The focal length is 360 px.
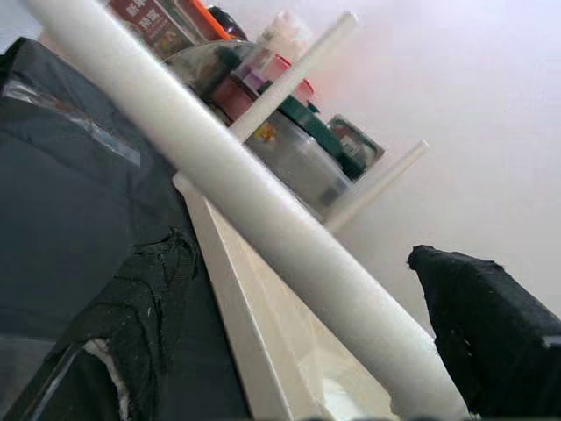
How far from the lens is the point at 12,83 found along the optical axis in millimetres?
433

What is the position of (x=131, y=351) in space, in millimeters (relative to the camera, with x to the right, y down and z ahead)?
(-27, 24, 63)

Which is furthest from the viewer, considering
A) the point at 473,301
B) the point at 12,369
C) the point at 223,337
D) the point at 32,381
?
the point at 223,337

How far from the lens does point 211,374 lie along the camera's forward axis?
33.4 centimetres

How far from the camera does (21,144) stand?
13.80 inches

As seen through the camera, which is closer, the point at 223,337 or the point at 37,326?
the point at 37,326

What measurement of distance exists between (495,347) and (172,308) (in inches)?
2.66

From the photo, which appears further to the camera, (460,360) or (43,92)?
(43,92)

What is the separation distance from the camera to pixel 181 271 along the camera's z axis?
0.290ft

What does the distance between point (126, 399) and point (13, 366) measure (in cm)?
19.1

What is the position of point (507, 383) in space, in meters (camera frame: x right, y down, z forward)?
(0.042, 0.032, 0.067)

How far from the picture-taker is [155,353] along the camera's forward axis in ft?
0.233

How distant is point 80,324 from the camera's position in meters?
0.061

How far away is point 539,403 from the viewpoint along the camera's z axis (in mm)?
61

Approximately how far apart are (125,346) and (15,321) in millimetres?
212

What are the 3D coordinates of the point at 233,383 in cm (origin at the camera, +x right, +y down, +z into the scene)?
(-5.1, 16.6, 35.0)

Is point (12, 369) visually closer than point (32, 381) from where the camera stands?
No

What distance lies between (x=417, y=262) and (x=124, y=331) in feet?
0.258

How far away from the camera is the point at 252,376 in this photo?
14.04 inches

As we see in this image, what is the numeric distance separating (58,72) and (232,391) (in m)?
0.558

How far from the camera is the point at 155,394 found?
71 millimetres

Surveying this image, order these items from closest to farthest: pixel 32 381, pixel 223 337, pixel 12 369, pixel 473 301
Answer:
pixel 32 381
pixel 473 301
pixel 12 369
pixel 223 337

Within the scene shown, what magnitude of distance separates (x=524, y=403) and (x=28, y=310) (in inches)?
10.51
